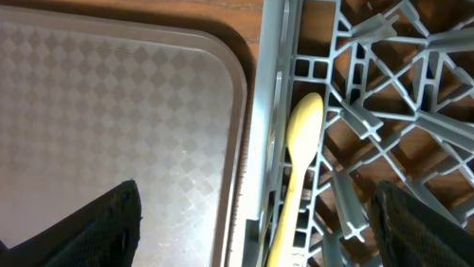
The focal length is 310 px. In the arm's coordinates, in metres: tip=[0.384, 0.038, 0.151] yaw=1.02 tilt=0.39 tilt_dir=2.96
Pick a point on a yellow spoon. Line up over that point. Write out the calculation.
Yellow spoon: pixel (304, 125)
Going straight down, the gripper lands at: (270, 155)
Gap right in the image ≈ 0.017 m
Gap up in the image ≈ 0.006 m
Image right, in the arm's axes = (cos(yaw), sin(yaw)) = (cos(1.02), sin(1.02)) = (0.523, 0.852)
Image up, in the arm's axes = (-sin(yaw), cos(yaw)) = (-0.852, 0.523)
Move = gap right × image right + gap up × image up = 0.017 × (0.523, 0.852) + 0.006 × (-0.852, 0.523) = (0.004, 0.018) m
Target = tip + move = (0.384, 0.038) + (0.004, 0.018) = (0.388, 0.056) m
Distance to move = √(0.004² + 0.018²) = 0.018 m
Lined up already (within 0.02 m)? 0.018 < 0.02, so yes
